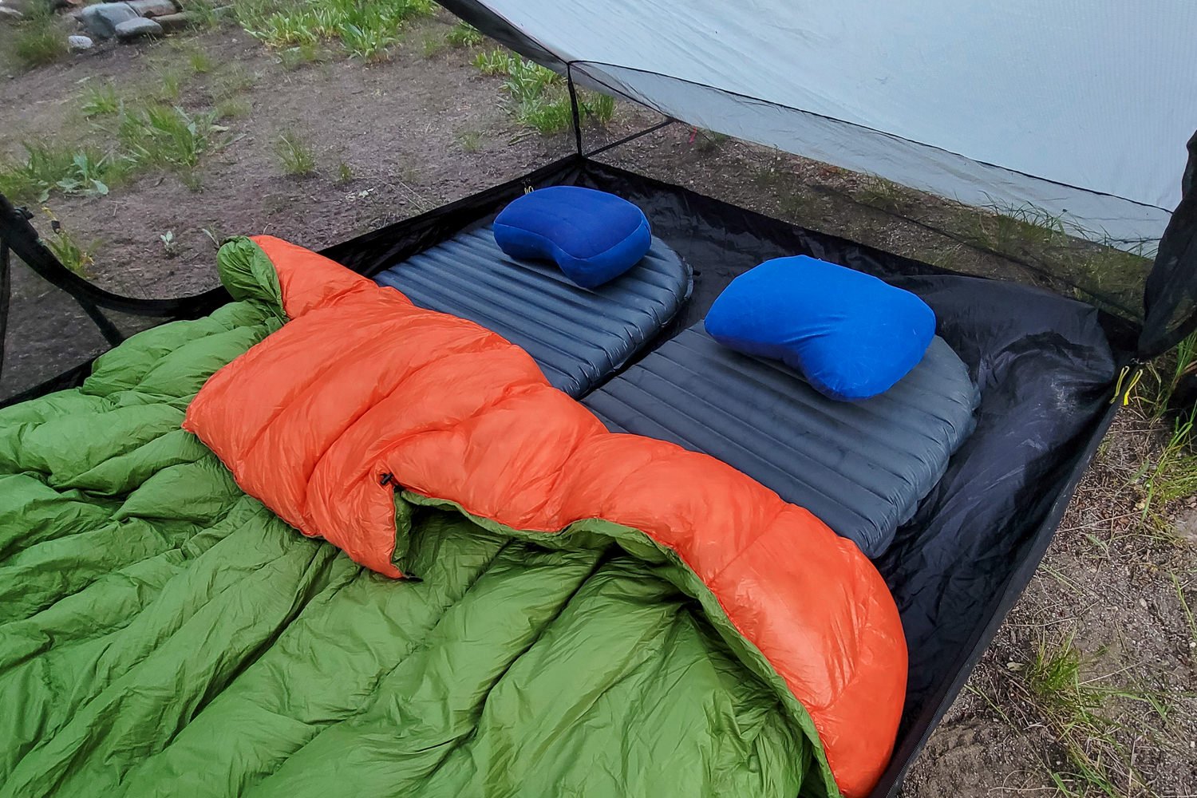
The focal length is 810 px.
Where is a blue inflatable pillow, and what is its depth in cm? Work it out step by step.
Pixel: (823, 325)
Endpoints: (716, 301), (926, 346)
Size in pixels = √((926 - 716)² + (346 - 301)²) = 215 px
True size ≈ 32.6 cm
Distance = focal length · true size / size in pixels = 810 · 32.6 / 215 = 122.8 cm
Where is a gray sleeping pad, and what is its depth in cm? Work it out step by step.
Pixel: (802, 428)
Endpoints: (594, 393), (946, 457)
Size in pixels = √((946 - 594)² + (457 - 393)²) = 358 px
True size ≈ 53.6 cm
Distance = focal length · true size / size in pixels = 810 · 53.6 / 358 = 121.3 cm
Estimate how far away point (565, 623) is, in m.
0.93
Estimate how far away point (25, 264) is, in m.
1.33
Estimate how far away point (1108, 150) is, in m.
1.24
